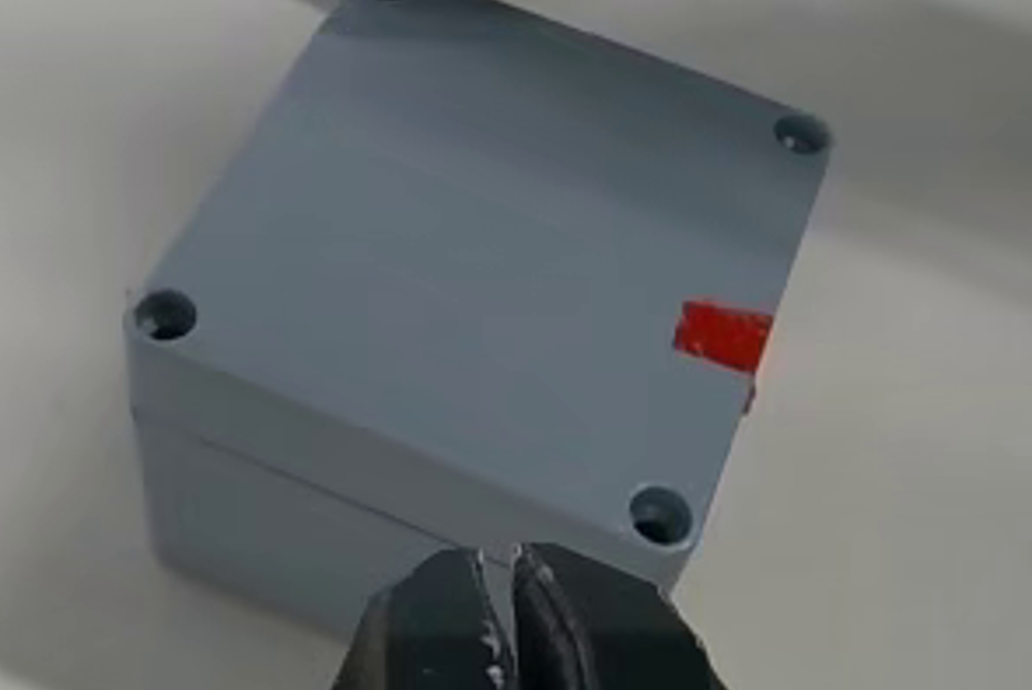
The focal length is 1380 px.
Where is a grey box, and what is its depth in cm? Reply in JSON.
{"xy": [404, 345], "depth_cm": 16.0}
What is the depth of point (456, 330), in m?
0.162
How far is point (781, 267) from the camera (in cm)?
17.4
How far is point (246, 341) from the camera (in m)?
0.158
